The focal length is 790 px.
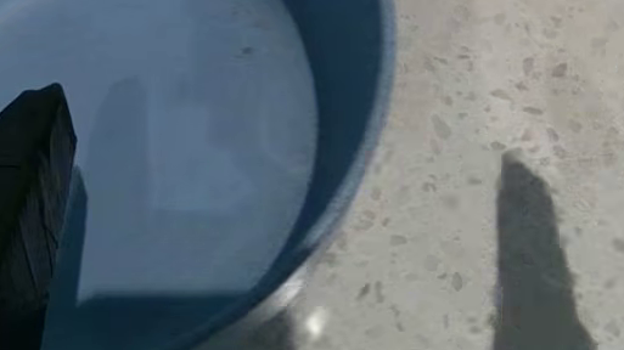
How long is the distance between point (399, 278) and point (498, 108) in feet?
0.164

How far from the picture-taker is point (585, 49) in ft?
0.667

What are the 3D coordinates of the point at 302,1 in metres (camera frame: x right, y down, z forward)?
(-0.003, -0.039, 0.176)

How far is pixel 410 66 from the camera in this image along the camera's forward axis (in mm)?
200

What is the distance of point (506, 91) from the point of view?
0.652 feet

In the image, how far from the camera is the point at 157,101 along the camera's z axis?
182 millimetres

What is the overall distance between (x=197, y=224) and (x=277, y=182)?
0.77 inches

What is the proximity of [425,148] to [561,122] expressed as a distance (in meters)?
0.034

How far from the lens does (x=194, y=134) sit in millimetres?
179

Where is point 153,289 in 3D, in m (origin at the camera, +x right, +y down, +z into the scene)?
(-0.034, 0.024, 0.170)

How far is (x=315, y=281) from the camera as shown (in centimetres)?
18.1

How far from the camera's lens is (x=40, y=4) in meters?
0.185

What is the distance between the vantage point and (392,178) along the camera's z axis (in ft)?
0.623

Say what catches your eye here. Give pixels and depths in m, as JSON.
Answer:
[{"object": "upright blue bowl", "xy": [43, 50], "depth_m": 0.184}]
